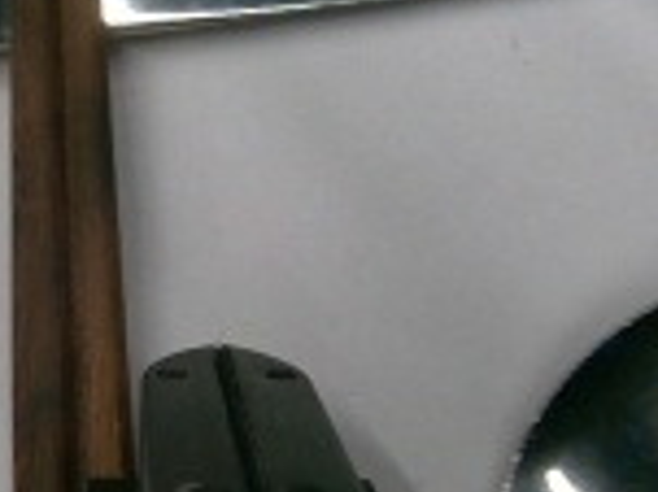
Camera-to-spot at pixel (442, 237) range? Answer in a sentence.
Answer:
It's 0.127 m away.
How far from the camera would you say the spot at pixel (437, 354) is? Answer in a sentence.
Answer:
It's 0.120 m away.
Tell me how far into the scene the spot at pixel (115, 306) sits, measured from the camera. Tell me briefly.
Answer:
Maybe 0.096 m.
I want to know how far the spot at pixel (420, 341) is from the spot at pixel (98, 389). Tell me briefly.
Answer:
approx 0.044 m
Tell me how far it is between the spot at pixel (241, 93) and the spot at pixel (442, 237). Answer in a sentence.
Answer:
The distance is about 0.033 m.
Quick one: the spot at pixel (355, 97) nearer the lens than the spot at pixel (98, 389)? Reply YES or NO.
Answer:
NO
How far does the spot at pixel (420, 341) lie from the point of view of this shot? Tell me briefly.
Answer:
About 0.120 m from the camera.
